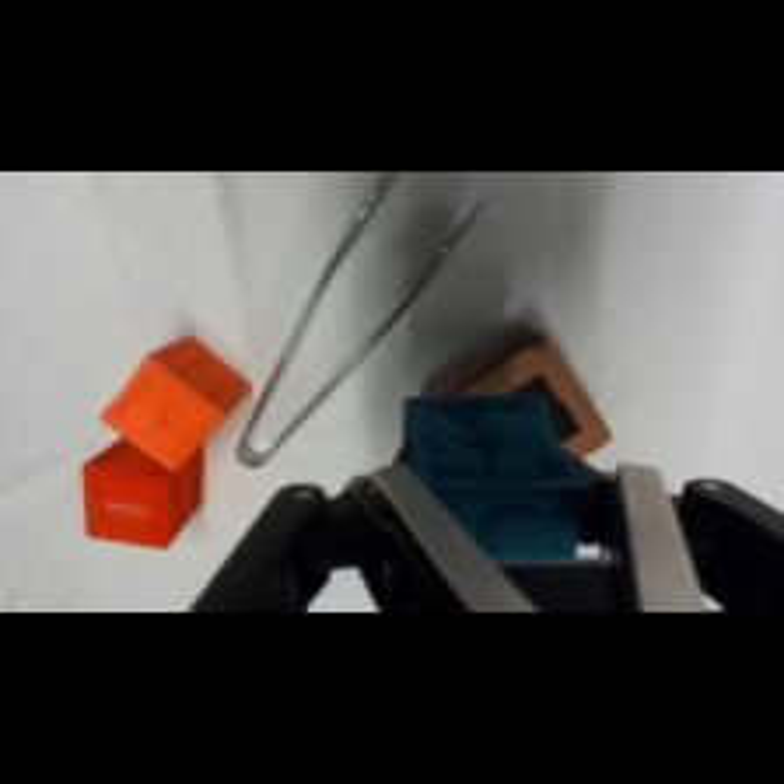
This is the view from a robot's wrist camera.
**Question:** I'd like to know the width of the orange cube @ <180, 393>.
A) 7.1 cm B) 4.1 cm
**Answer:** A)

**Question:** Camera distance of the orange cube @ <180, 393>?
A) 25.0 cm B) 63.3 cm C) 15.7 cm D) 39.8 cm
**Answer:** A)

